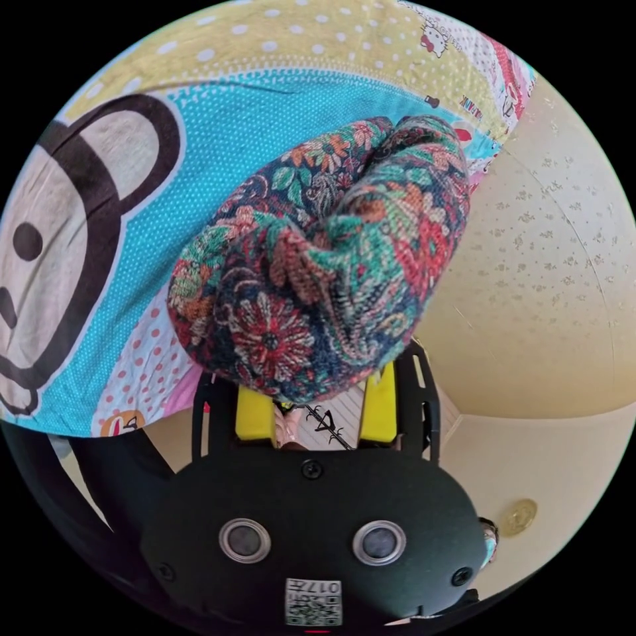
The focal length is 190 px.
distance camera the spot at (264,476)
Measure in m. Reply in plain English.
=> Around 0.043 m.
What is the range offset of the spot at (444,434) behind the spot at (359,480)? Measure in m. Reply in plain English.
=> By about 1.978 m.
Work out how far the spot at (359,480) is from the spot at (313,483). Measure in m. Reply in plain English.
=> roughly 0.013 m
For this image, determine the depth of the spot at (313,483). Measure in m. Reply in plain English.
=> It's roughly 0.042 m from the lens.
